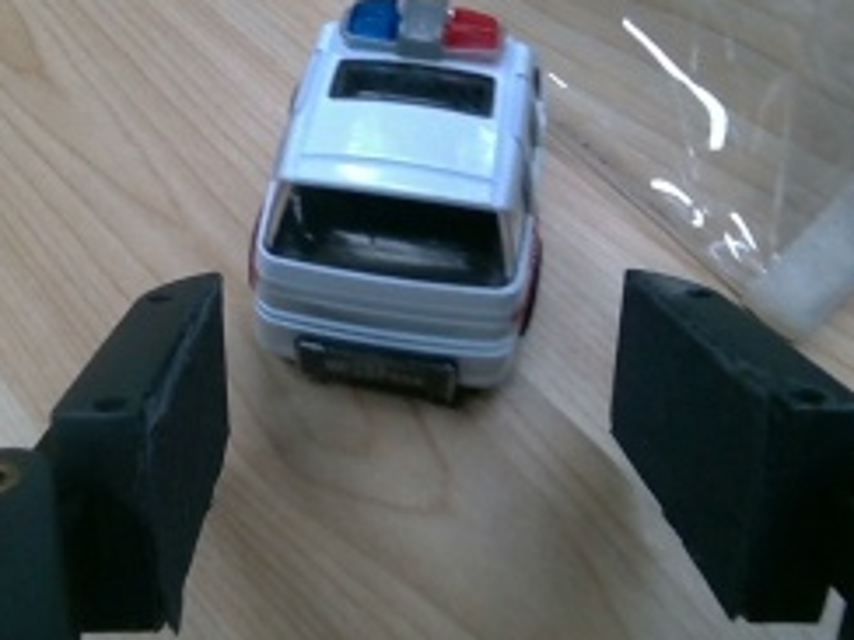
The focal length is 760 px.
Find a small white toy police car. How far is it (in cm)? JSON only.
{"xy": [393, 271], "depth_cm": 10.0}
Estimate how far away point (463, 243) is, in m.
0.10
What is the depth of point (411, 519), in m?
0.11
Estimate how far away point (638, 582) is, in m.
0.10
